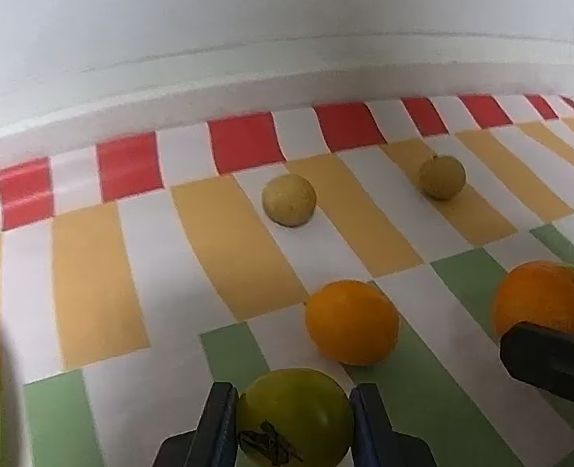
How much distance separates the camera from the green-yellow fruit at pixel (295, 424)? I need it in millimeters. 104
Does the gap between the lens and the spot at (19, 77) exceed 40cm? No.
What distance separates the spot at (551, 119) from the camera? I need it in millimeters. 381
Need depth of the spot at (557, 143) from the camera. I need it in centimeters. 35.1
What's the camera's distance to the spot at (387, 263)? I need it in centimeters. 23.0
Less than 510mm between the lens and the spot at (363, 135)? Yes.
